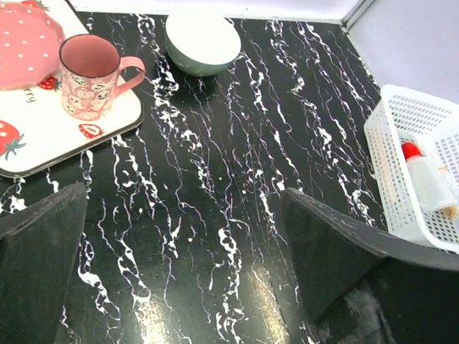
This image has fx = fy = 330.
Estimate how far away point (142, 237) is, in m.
0.50
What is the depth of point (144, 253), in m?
0.49
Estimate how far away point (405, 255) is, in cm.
7.3
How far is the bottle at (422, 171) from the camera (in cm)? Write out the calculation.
Actual size ≈ 14.9 cm
Edges: (408, 142), (441, 209)
Size in pixels = √((441 − 408)² + (209 − 142)²) = 75 px
Distance from the camera = focal length × actual size ÷ size in pixels = 330 × 14.9 ÷ 75 = 65.6 cm
